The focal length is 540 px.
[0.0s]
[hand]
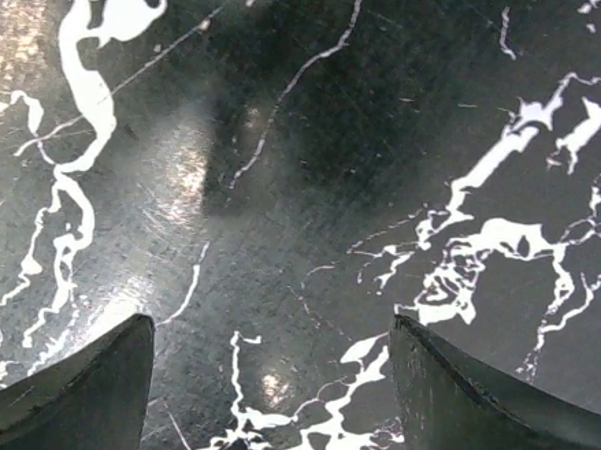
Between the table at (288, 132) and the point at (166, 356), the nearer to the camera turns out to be the table at (288, 132).
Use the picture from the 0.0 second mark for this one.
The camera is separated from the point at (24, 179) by 17.7 centimetres.
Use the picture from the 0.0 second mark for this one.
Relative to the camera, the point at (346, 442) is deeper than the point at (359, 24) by 7.5 centimetres.
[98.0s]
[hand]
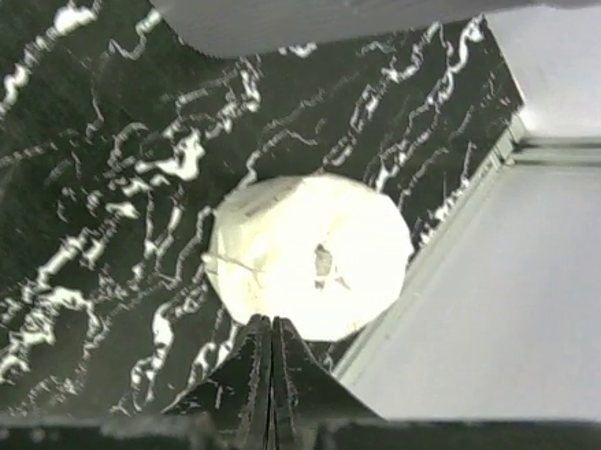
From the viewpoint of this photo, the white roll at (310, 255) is 38.7 centimetres away.
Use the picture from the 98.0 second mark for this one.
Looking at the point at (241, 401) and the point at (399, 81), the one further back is the point at (399, 81).
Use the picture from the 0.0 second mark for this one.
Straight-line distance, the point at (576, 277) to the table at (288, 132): 11.0 centimetres.
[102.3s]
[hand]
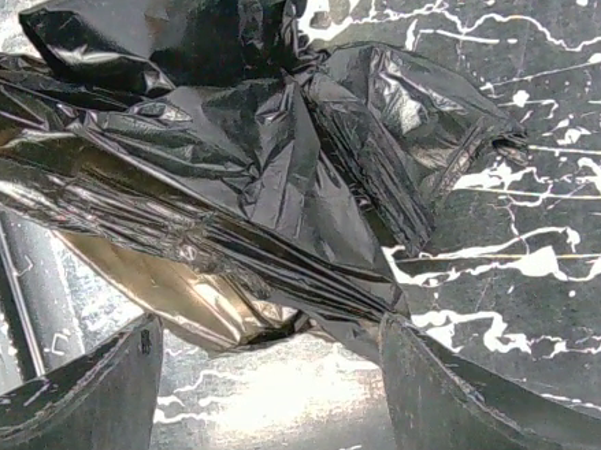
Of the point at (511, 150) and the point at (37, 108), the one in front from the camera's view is the point at (37, 108).
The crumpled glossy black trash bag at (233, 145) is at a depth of 18.0 centimetres.
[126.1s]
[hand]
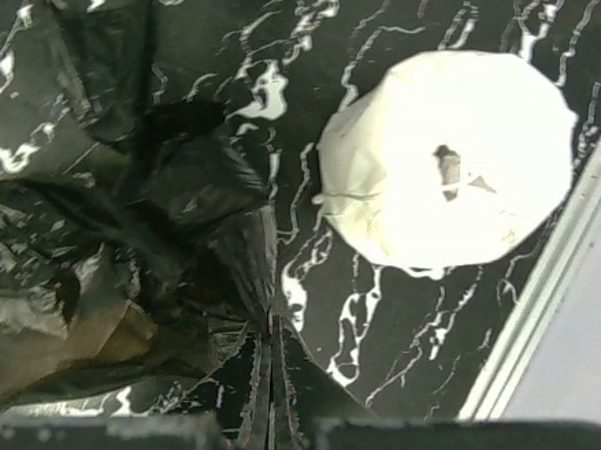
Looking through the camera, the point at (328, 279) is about 40.3 centimetres away.
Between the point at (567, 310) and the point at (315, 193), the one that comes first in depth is the point at (315, 193).
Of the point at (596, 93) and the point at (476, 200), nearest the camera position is the point at (476, 200).
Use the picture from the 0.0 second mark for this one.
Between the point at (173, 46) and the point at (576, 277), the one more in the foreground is the point at (173, 46).
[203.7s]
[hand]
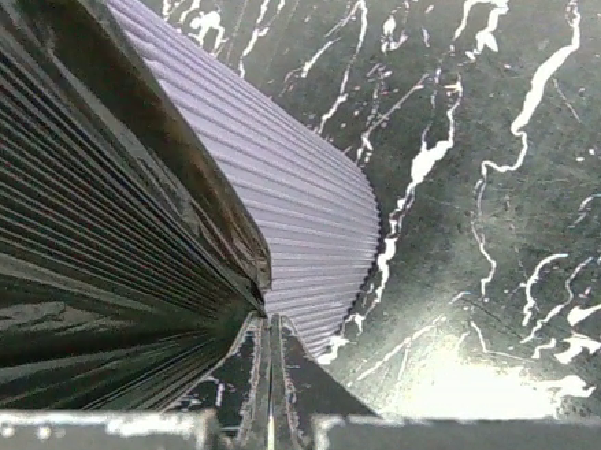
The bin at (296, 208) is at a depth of 21.9 centimetres.
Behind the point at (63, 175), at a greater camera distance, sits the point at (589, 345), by 14.9 centimetres.
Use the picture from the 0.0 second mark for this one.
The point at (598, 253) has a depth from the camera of 18.0 centimetres.
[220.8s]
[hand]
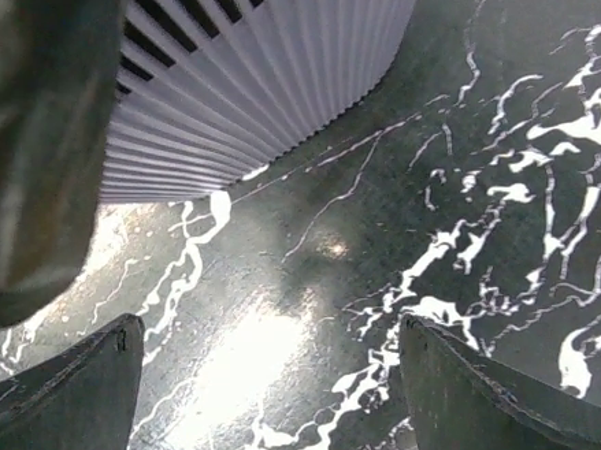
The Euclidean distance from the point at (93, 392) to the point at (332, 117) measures 23.0 centimetres.
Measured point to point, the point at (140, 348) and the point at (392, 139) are 20.9 centimetres apart.
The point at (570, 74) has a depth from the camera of 30.3 centimetres.
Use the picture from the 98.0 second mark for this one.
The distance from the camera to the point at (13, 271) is 36.4 centimetres.
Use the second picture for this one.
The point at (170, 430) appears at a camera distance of 3.3 centimetres.
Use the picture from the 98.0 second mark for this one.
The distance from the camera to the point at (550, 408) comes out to 46.0 centimetres.
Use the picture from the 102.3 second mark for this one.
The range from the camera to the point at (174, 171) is 16.9 centimetres.
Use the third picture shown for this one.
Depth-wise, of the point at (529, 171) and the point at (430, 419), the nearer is the point at (430, 419).
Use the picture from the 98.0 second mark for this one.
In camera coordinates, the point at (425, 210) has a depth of 58.8 centimetres.
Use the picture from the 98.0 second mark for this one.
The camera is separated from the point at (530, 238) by 60.2 centimetres.
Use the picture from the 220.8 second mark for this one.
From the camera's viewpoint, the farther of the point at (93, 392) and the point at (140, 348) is the point at (140, 348).
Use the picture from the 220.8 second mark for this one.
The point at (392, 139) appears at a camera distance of 31.1 centimetres.
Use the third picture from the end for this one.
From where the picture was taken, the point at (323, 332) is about 40.6 centimetres away.
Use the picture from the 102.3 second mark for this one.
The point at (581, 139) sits 26.1 centimetres from the camera.
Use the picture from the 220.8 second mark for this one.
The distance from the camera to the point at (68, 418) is 9.1 centimetres.
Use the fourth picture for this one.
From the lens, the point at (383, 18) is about 39.8 centimetres away.
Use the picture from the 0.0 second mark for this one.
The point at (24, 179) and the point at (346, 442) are 16.4 centimetres apart.
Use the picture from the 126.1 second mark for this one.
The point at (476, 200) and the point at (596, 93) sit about 20.6 centimetres from each other.
